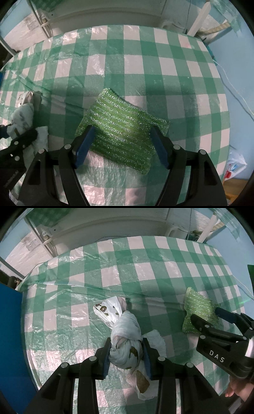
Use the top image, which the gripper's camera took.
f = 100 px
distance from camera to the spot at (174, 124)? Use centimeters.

around 12.4cm

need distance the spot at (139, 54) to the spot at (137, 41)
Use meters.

around 0.028m

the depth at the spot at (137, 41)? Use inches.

around 5.8in

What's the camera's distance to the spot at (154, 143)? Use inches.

around 3.8in

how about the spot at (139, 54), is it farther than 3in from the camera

yep

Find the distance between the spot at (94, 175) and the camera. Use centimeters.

around 10.1cm

